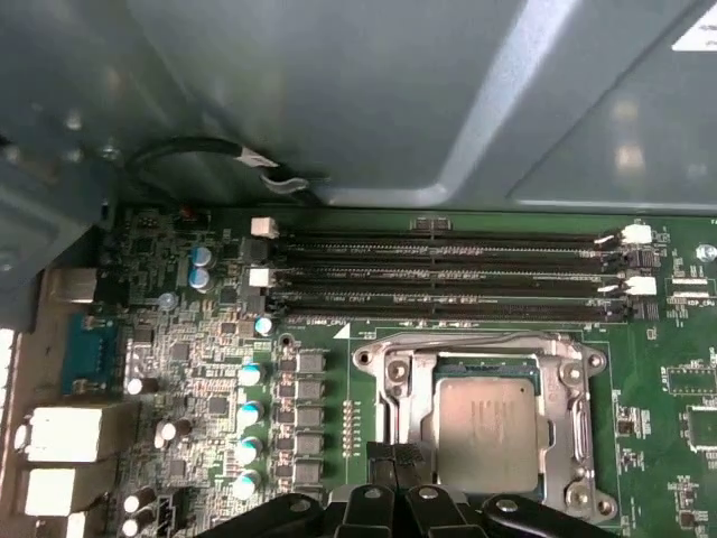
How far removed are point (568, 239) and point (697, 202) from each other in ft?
0.18

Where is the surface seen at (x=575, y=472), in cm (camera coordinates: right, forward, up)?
(8.4, 16.9, -7.6)

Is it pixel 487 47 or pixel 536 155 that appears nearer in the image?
pixel 487 47

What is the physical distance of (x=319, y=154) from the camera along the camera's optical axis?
0.15 meters

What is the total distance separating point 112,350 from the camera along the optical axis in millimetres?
178

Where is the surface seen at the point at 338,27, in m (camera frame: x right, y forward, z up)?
(-0.004, 0.093, 0.052)

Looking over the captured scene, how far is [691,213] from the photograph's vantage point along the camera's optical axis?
0.19 m

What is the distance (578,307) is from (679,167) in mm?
62

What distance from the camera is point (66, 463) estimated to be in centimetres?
14.7

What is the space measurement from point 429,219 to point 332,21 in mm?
108

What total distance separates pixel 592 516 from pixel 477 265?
0.345 ft

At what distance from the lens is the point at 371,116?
0.13 meters

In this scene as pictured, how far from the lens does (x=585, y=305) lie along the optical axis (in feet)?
0.59

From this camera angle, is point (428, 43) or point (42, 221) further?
point (42, 221)

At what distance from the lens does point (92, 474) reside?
0.509 ft

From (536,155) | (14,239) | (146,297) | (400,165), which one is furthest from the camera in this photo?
(146,297)

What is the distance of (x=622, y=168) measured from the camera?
15.0 centimetres
